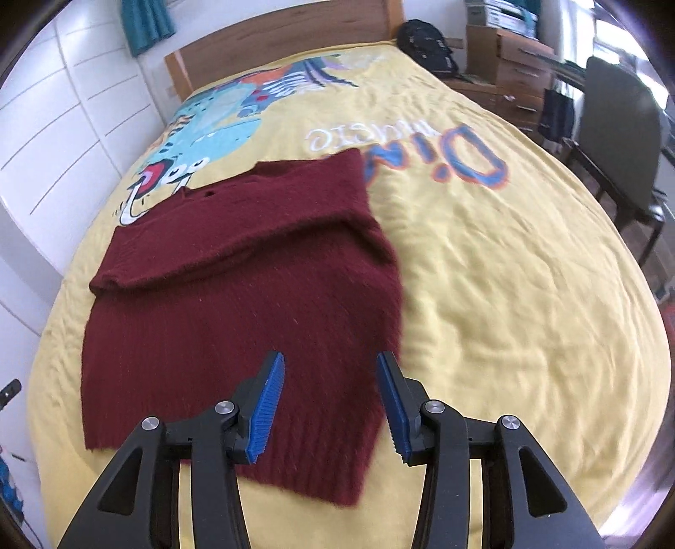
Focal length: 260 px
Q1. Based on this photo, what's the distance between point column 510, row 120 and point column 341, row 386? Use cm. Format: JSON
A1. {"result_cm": 189.8}

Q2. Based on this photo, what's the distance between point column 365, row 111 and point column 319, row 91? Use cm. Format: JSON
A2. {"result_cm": 36.5}

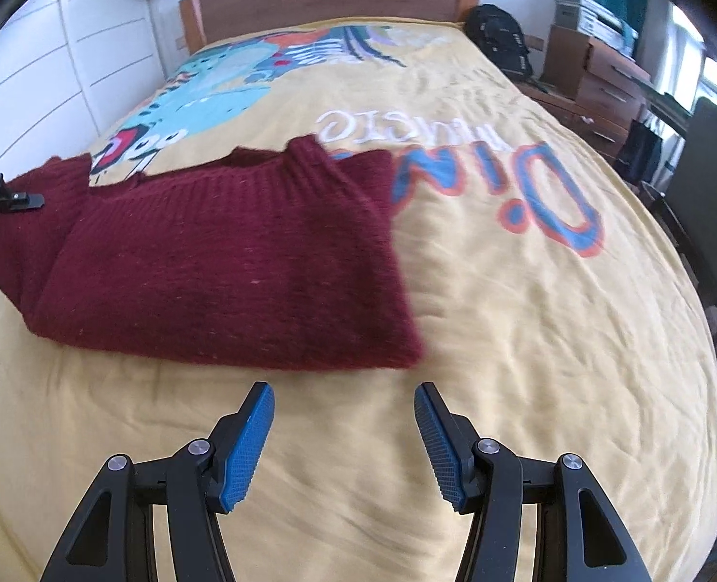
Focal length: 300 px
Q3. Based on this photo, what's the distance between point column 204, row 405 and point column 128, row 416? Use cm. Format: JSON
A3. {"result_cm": 7.0}

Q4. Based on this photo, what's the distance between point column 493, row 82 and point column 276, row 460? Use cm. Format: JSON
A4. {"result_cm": 102.5}

